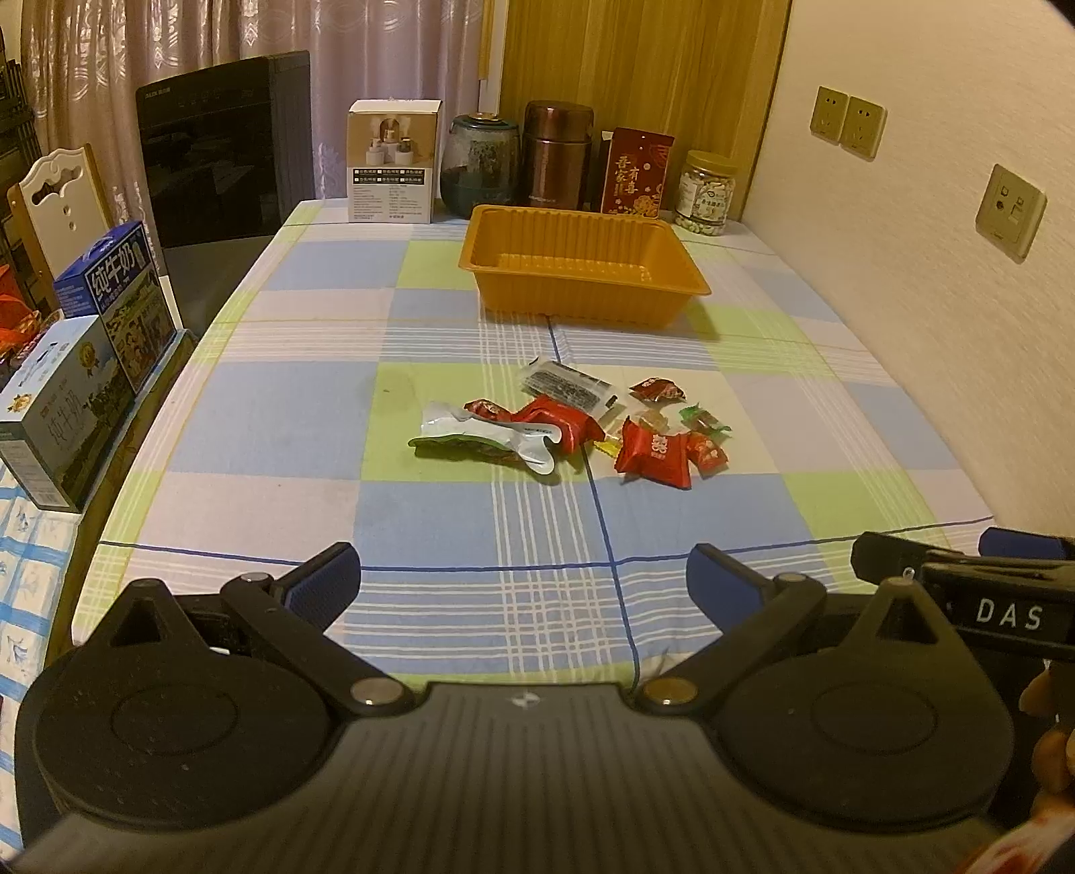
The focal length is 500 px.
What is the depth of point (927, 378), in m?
0.488
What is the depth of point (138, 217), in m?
1.417
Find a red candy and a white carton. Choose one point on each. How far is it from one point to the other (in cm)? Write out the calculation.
Red candy: at (655, 456), depth ≈ 37.4 cm
White carton: at (390, 134), depth ≈ 61.9 cm
Gap across the image ≈ 53.2 cm
Depth gap = 61.9 − 37.4 = 24.5 cm
Total distance = √(gap across the image² + depth gap²) = √(53.2² + 24.5²) = 58.6 cm
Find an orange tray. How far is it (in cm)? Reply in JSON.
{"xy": [557, 280], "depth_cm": 50.8}
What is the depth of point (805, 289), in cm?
70.8
